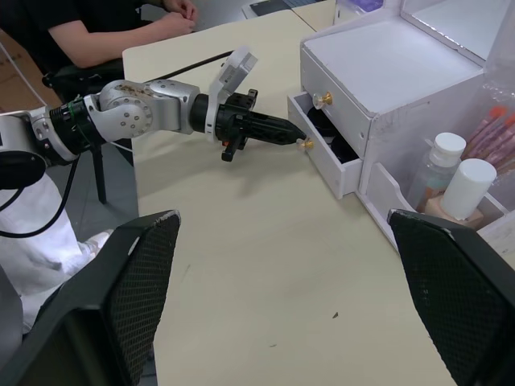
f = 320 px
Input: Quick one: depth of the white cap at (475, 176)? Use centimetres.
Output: 21.7 cm
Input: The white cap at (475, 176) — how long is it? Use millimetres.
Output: 47 mm
